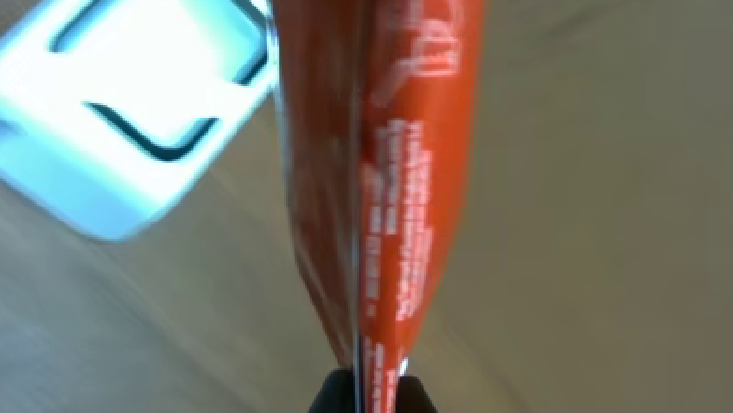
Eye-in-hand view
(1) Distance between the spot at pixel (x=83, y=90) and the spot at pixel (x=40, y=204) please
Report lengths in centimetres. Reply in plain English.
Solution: About 7.1 centimeters.
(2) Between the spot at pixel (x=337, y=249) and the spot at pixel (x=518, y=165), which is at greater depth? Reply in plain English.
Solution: The spot at pixel (x=518, y=165), I'd say.
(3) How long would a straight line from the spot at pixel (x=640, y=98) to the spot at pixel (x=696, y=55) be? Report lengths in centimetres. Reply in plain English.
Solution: Best guess: 3.3 centimeters.
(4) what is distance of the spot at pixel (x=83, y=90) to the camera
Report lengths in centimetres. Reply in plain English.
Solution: Depth: 24.3 centimeters.
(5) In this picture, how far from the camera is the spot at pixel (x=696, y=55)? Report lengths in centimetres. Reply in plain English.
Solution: Roughly 26.2 centimeters.
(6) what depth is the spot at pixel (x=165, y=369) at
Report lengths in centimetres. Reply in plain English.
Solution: The depth is 30.6 centimeters.
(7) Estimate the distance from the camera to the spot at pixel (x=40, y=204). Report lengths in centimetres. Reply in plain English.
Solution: About 28.2 centimeters from the camera.
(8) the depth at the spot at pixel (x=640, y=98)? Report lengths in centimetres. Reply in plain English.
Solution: Roughly 28.7 centimeters from the viewpoint.
